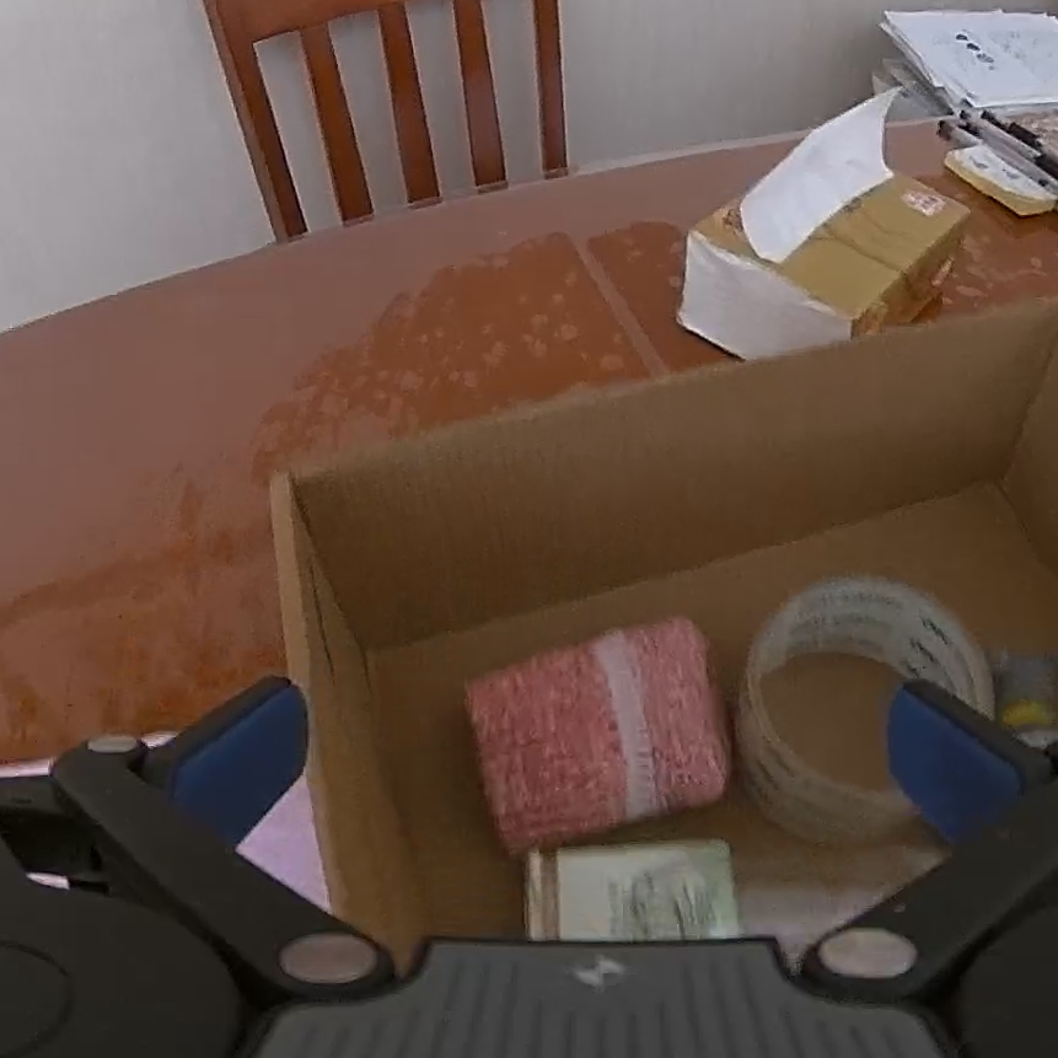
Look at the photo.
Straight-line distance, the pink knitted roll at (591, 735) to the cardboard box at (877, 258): 258 millimetres.
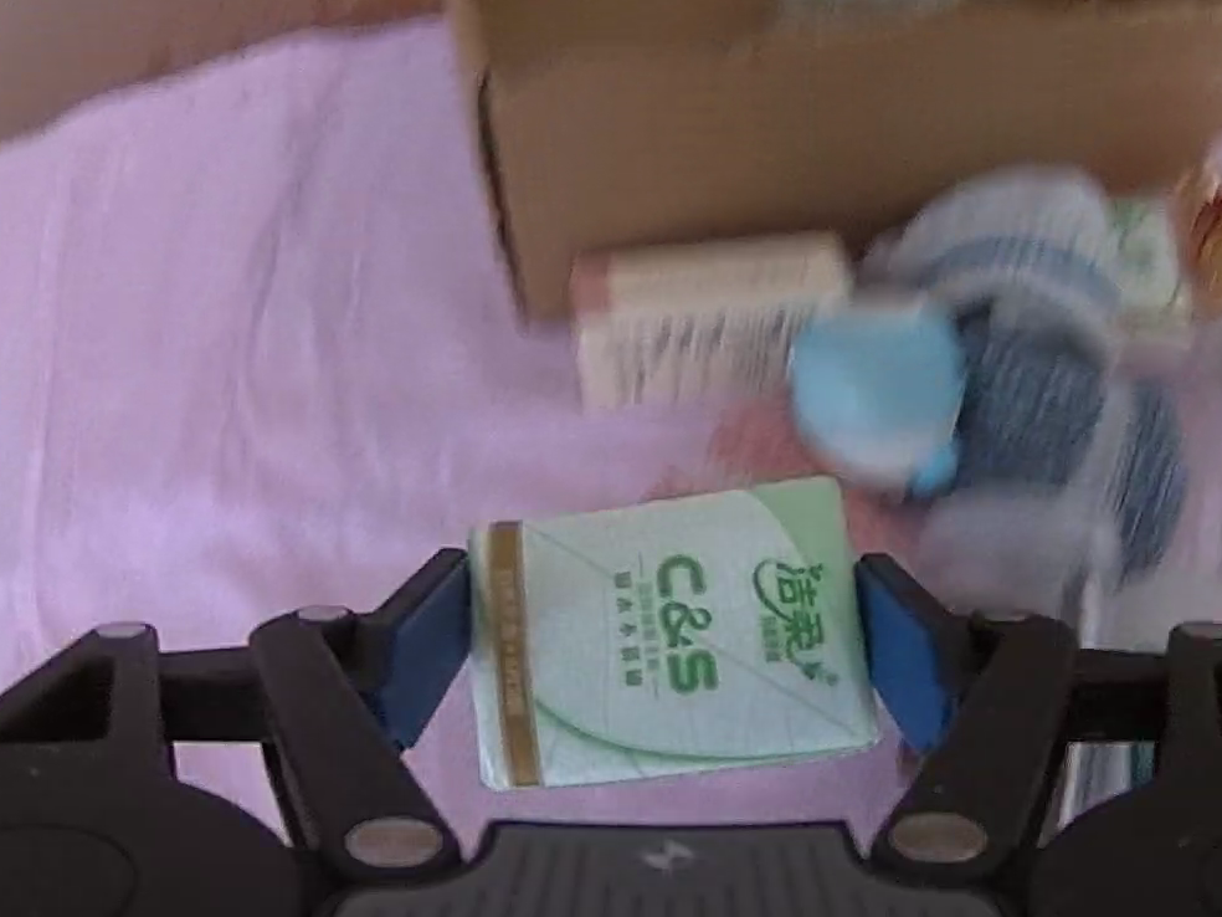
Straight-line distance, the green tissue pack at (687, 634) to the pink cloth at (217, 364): 226 millimetres.
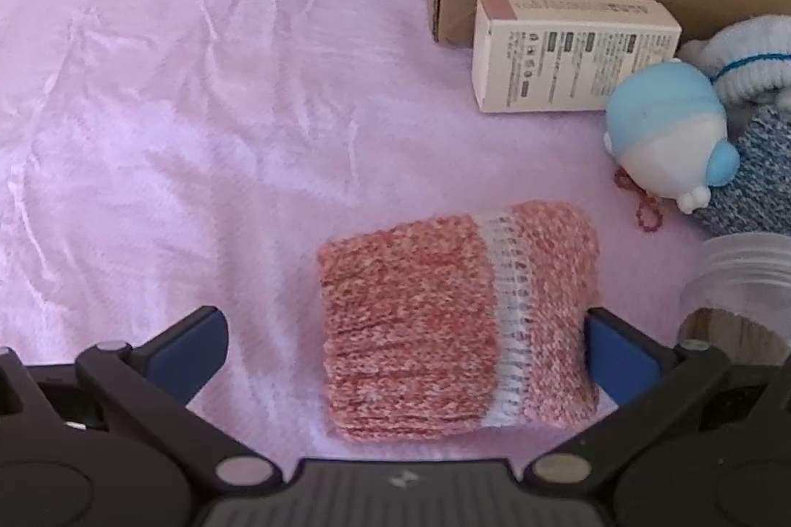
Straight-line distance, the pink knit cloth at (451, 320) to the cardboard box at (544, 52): 105 millimetres.
